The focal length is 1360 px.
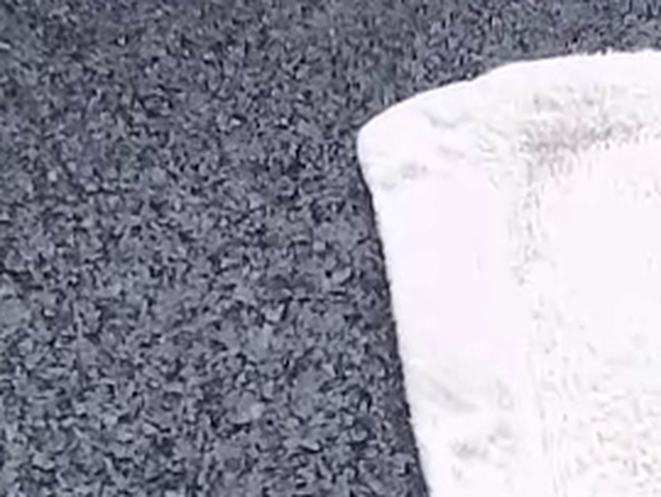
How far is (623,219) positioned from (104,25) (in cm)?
8.9

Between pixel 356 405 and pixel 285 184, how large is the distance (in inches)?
1.44

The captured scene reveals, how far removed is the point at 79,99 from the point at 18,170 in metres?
0.016

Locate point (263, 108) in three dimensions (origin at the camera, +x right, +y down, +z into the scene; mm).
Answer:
(-11, -22, 209)

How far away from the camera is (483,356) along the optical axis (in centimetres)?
18.4

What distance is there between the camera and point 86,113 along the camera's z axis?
0.680 feet

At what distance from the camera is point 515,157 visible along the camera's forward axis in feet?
0.649

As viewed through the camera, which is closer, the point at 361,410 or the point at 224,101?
the point at 361,410

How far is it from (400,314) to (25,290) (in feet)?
0.179

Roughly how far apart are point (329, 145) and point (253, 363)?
0.038 m

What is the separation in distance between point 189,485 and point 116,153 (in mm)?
55

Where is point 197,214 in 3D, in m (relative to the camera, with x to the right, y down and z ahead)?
(-0.020, -0.005, 0.199)

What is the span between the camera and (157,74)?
0.211 meters

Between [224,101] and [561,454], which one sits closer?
[561,454]

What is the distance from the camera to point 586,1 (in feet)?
0.732

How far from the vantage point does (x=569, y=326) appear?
0.191m

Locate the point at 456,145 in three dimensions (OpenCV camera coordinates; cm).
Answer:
(1.8, -1.5, 19.6)

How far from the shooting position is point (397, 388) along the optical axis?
0.189m

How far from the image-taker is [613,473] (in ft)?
0.594

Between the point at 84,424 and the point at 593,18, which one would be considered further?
the point at 593,18

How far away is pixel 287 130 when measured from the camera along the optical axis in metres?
0.207
